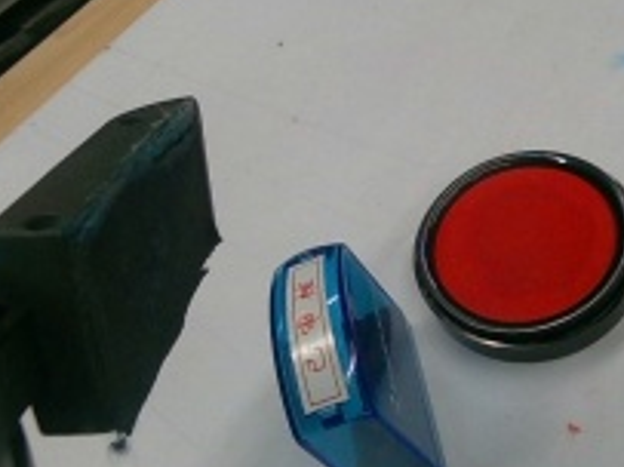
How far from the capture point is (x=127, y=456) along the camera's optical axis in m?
0.23

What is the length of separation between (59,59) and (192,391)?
0.899ft

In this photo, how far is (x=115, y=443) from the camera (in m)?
0.23

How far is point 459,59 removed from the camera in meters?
0.27

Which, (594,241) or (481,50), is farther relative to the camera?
(481,50)

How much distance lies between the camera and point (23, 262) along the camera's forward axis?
0.246 ft

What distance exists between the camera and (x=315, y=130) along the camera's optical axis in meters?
0.28

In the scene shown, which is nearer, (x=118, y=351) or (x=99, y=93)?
(x=118, y=351)

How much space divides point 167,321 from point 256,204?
172 millimetres

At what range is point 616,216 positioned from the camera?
185 millimetres

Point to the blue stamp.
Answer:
(358, 373)

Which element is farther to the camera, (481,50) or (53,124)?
(53,124)

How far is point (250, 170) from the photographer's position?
10.99 inches

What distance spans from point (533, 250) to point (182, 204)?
123mm

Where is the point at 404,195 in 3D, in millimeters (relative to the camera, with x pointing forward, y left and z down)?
(239, -34, -14)

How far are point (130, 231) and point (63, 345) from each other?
0.59 inches

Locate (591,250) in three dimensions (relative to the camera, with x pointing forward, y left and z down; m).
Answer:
(0.183, -0.080, 0.005)

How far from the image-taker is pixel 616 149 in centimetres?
21.3
